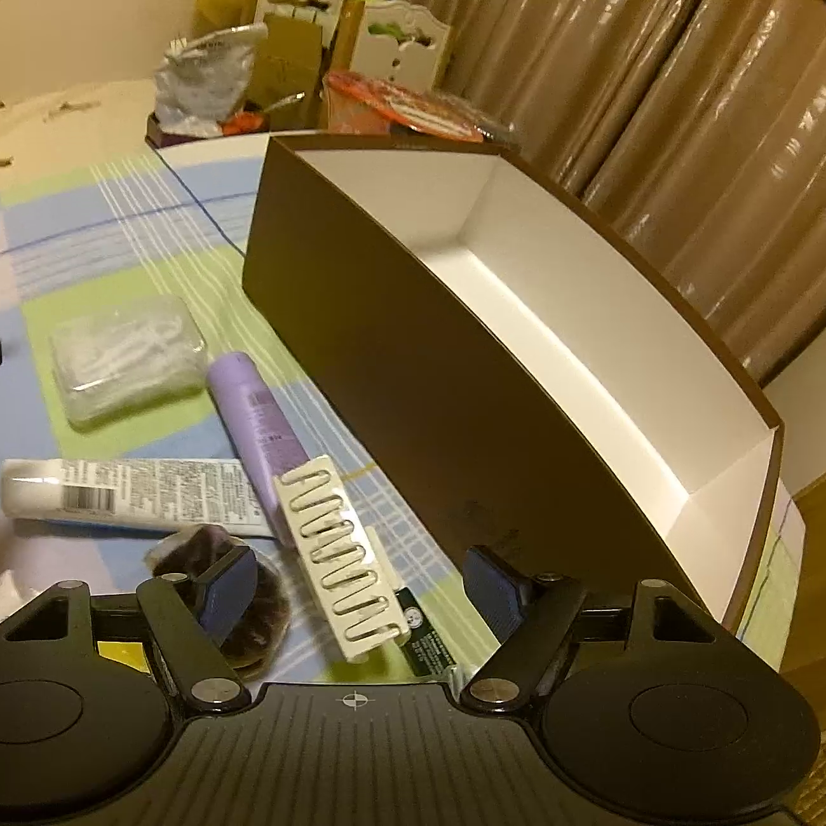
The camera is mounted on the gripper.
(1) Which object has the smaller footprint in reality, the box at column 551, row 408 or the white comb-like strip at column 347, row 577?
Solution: white comb-like strip
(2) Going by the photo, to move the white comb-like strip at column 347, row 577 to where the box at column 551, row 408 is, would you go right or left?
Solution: right
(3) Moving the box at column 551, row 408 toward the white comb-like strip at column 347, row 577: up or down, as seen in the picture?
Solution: down
